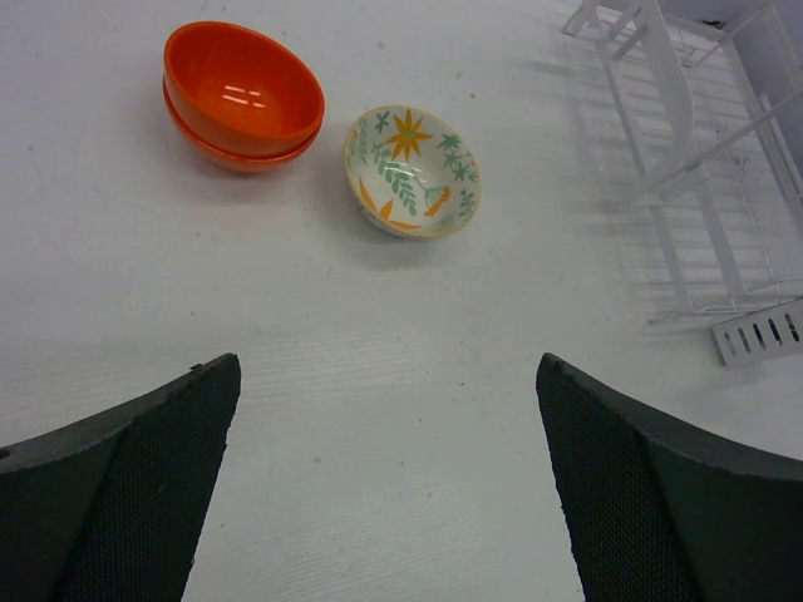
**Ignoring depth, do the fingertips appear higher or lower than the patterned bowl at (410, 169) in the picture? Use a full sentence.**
The fingertips are lower in the picture.

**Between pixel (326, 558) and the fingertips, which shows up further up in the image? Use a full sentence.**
The fingertips are further up in the image.

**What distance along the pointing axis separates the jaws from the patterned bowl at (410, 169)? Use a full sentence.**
The forward offset of the patterned bowl at (410, 169) from the gripper's fingertips along the gripper's axis is 30.8 centimetres.

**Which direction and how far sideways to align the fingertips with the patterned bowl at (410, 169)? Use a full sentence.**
Measured left/right from the fingertips, the patterned bowl at (410, 169) sits 1.2 centimetres right.

